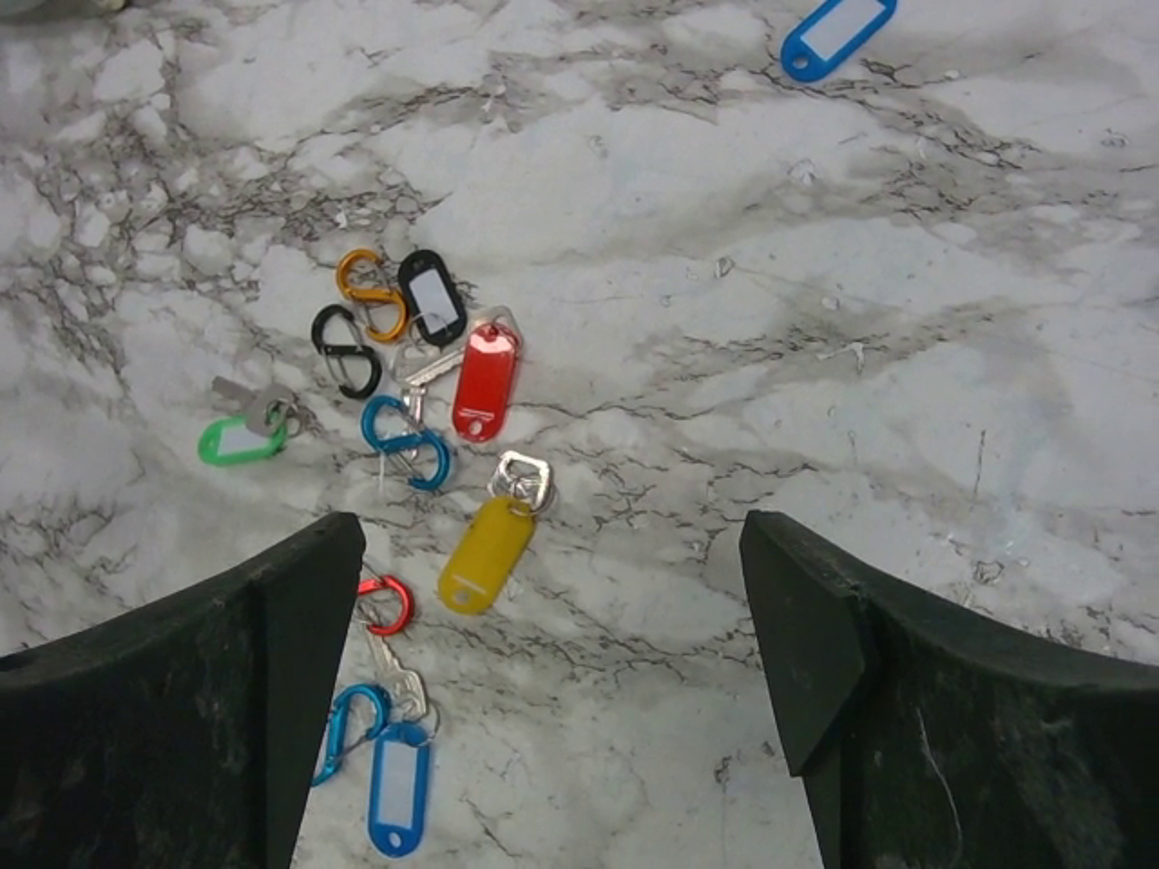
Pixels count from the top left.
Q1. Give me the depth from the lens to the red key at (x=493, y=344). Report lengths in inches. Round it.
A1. 11 in

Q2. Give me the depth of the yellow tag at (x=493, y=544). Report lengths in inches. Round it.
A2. 11 in

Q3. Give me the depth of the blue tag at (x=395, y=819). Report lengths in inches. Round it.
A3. 10 in

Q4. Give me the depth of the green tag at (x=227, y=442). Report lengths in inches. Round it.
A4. 13 in

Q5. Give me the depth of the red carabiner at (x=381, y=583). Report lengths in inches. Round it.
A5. 11 in

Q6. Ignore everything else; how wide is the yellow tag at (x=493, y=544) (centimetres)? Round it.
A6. 2 cm

